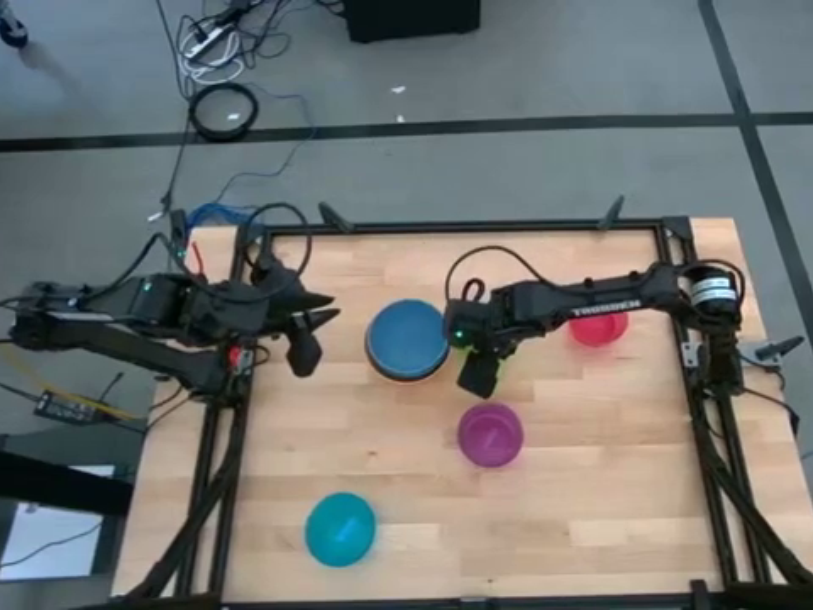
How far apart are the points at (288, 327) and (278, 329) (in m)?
0.014
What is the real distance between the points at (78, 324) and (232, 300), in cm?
33.6
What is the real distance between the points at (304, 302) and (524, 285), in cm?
32.6
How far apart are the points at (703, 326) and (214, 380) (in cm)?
76.4
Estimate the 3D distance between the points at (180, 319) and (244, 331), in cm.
8.5
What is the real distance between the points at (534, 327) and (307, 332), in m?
0.311
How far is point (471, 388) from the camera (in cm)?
88.9
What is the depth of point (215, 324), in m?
0.629
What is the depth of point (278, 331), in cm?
74.6
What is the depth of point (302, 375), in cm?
74.2
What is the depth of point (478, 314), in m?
0.796
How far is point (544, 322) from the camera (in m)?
0.751
